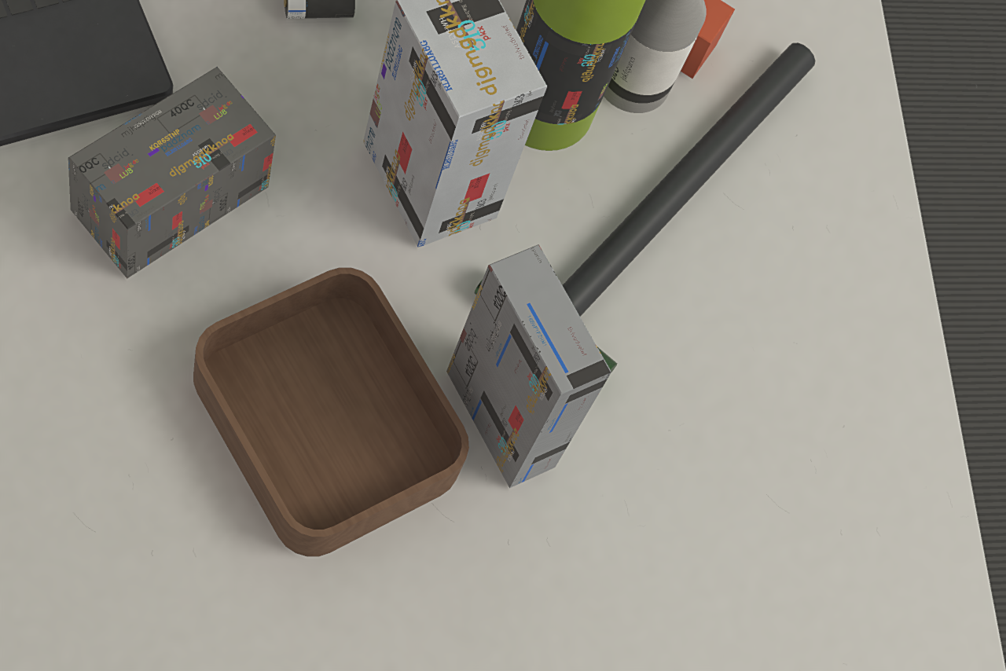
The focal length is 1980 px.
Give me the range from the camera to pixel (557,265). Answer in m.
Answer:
Roughly 1.43 m.
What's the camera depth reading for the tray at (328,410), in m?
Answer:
Roughly 1.35 m.
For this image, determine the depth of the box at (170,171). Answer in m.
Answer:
Roughly 1.32 m.
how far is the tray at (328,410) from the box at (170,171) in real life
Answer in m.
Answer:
Roughly 0.19 m.
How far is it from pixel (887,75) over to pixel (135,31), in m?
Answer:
Roughly 0.58 m.
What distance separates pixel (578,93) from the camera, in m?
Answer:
Roughly 1.40 m.
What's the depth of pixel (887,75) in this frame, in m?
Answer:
Roughly 1.55 m.
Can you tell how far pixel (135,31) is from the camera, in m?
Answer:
Roughly 1.44 m.
